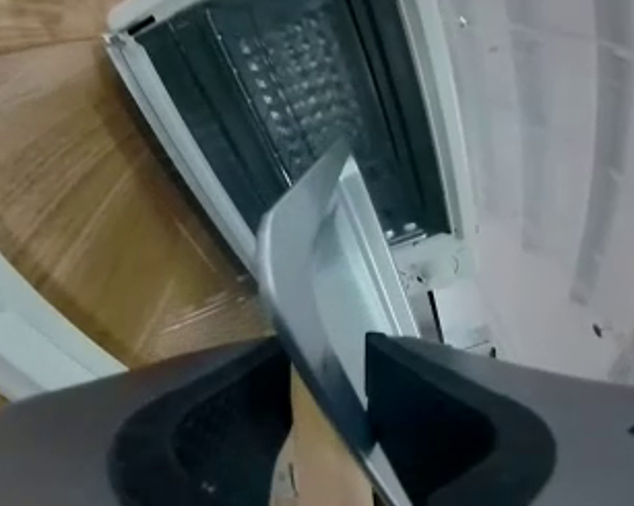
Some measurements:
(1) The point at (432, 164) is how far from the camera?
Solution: 0.296 meters
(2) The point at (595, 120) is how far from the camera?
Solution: 2.482 meters
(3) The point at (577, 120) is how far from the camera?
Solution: 2.755 meters
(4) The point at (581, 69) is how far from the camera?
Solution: 2.298 meters
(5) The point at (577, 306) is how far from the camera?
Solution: 4.236 meters
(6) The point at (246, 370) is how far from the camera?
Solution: 0.082 meters
